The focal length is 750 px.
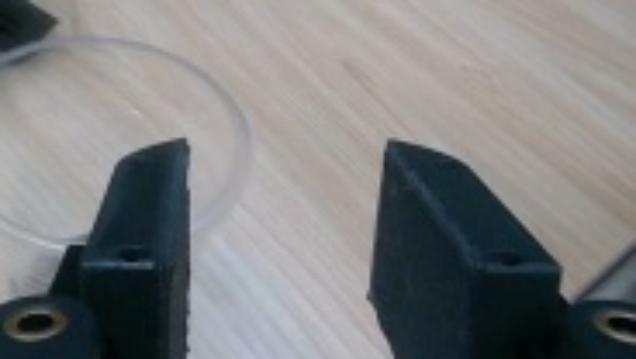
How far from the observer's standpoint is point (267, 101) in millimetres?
335

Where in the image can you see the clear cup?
(95,143)

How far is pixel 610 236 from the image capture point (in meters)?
0.330

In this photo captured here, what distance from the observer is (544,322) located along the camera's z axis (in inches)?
3.08

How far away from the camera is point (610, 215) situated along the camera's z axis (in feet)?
1.112

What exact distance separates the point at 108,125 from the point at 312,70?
10.5cm

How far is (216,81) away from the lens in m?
0.336

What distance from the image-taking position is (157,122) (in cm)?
30.9

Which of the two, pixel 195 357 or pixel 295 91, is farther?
pixel 295 91

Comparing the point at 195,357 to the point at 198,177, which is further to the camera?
the point at 198,177

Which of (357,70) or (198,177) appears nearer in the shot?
(198,177)

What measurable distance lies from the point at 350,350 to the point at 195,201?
0.080m

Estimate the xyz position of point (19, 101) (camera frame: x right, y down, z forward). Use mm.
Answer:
(-124, -32, 297)

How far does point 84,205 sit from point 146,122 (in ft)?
0.171

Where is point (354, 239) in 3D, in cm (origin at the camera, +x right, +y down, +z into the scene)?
(1.3, 2.3, 29.3)

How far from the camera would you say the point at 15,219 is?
0.846ft

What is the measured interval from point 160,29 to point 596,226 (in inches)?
8.32

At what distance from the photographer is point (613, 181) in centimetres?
35.6
